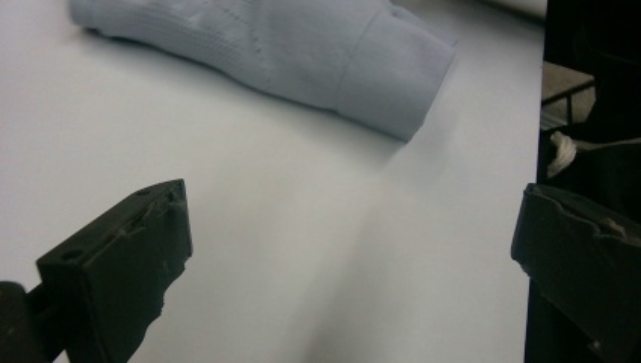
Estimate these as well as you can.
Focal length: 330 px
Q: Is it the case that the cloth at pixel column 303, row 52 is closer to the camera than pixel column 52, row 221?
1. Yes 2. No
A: 2.
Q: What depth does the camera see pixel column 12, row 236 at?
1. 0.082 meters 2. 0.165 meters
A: 2.
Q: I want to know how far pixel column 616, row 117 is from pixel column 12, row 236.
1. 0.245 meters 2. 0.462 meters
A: 2.
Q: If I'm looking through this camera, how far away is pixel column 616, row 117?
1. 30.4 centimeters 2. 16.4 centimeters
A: 1.
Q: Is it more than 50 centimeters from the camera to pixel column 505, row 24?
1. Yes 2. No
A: 2.
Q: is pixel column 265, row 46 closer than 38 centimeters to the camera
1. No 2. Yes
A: 2.
